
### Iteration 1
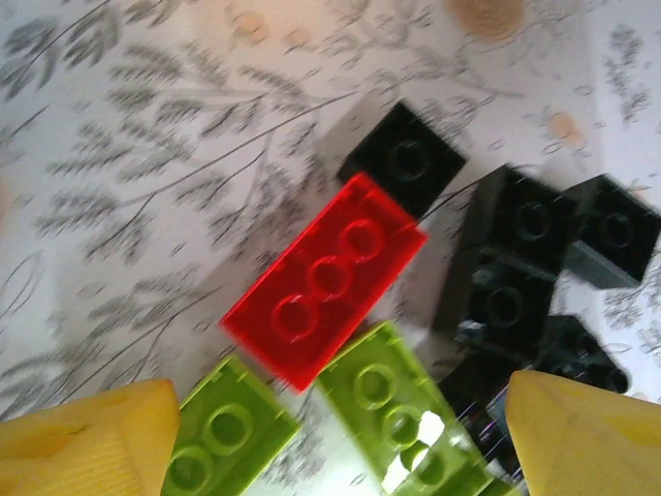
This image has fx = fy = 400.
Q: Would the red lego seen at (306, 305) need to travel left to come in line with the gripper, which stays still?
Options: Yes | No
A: No
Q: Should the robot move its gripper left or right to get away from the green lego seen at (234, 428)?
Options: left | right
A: right
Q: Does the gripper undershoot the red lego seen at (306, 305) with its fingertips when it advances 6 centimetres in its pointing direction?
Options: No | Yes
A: No

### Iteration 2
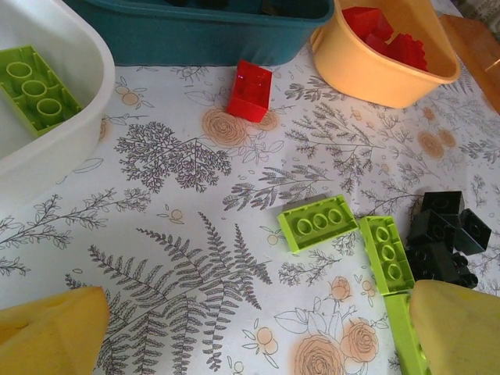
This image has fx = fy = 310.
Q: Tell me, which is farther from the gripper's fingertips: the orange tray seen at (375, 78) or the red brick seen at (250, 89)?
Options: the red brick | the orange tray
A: the orange tray
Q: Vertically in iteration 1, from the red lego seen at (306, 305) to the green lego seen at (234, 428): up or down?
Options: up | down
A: down
